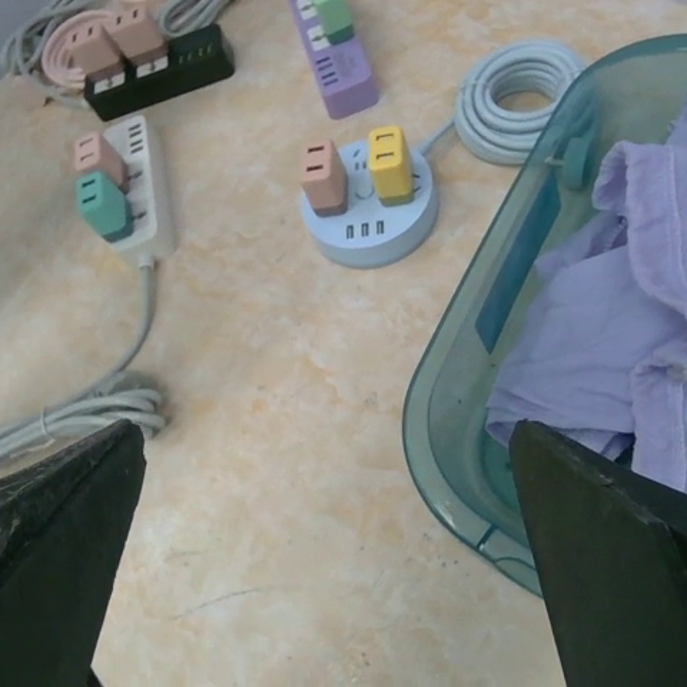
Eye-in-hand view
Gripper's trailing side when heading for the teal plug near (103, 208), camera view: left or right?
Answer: right
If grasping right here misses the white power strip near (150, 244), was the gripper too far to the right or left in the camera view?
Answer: right
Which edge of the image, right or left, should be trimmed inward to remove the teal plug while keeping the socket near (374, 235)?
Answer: left
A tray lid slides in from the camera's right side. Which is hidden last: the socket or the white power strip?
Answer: the white power strip
